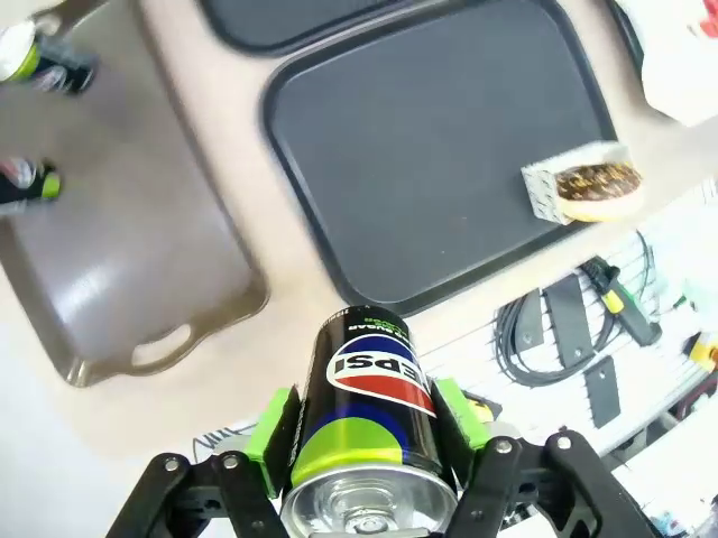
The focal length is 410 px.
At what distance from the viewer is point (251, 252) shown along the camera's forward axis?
376 millimetres

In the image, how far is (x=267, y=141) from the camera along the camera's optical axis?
0.35m

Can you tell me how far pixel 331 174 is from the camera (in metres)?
0.36

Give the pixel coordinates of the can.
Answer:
(366, 393)

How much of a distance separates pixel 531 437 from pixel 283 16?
738 millimetres

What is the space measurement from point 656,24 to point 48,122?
66.4 centimetres

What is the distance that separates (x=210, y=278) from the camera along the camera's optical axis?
1.240 feet

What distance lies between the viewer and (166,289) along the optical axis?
0.38 metres

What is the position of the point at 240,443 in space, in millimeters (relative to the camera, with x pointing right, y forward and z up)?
(-37, 115, -53)

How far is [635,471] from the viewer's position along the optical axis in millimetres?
637

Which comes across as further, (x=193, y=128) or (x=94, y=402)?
(x=94, y=402)

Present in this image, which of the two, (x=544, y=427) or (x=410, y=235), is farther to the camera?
(x=544, y=427)

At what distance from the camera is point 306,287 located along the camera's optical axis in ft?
1.27

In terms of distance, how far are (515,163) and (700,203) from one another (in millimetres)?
518

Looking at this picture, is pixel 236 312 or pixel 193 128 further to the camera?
pixel 236 312

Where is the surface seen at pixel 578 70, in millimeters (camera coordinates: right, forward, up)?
(232, 350, 217)

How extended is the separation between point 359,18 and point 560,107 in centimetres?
22.0

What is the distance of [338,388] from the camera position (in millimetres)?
134
